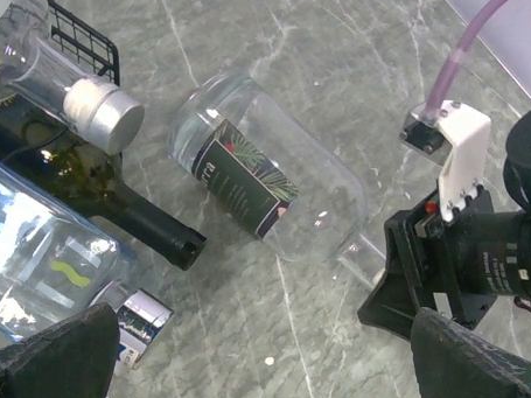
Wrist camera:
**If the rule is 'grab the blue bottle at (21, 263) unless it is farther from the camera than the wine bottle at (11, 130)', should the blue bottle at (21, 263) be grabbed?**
yes

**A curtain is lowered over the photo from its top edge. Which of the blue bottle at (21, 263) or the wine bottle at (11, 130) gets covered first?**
the wine bottle

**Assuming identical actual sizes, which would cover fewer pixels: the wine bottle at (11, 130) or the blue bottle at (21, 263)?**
the wine bottle

